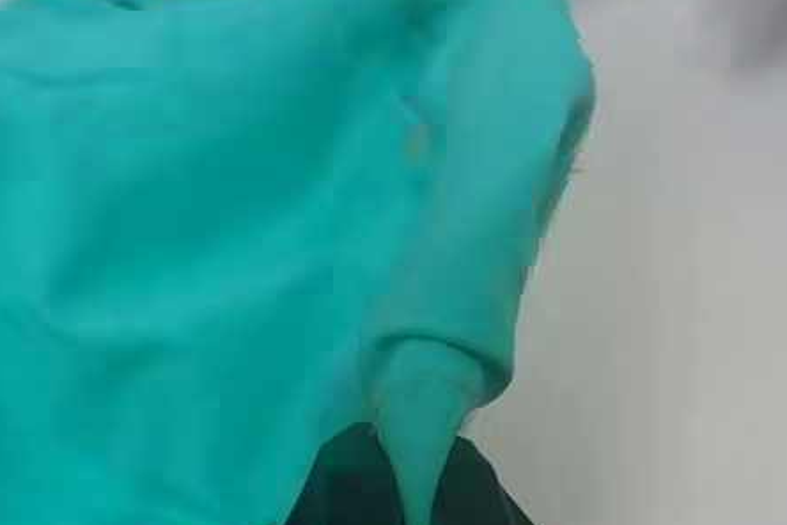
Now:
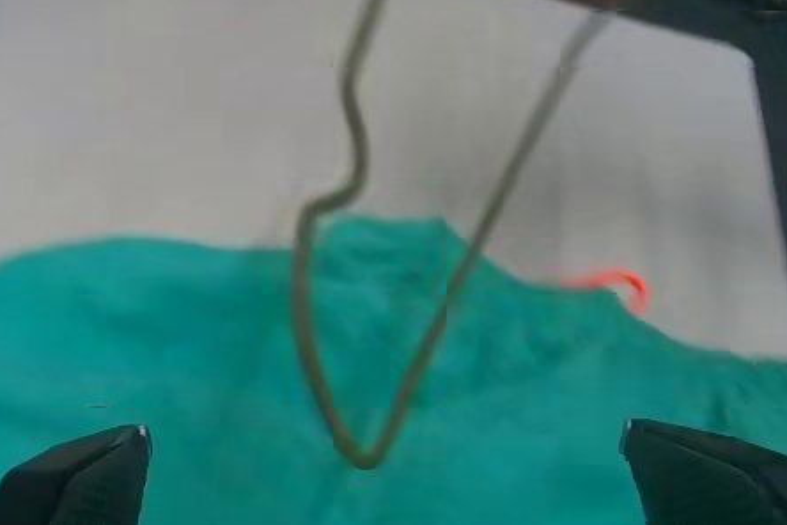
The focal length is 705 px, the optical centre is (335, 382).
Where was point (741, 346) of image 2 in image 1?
out of view
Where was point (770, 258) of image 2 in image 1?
out of view
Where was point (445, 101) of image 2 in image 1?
out of view
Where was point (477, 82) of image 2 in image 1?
out of view
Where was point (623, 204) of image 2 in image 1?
out of view
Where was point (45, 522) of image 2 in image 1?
on the gripper
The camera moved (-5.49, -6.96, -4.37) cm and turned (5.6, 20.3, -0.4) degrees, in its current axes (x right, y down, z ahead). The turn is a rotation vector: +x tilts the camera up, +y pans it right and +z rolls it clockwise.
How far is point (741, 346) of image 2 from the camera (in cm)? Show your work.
In image 1: out of view, so can't triangulate
Depth by eye ≈ 33.4 cm
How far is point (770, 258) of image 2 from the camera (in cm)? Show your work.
In image 1: out of view, so can't triangulate
Depth by eye ≈ 38.5 cm
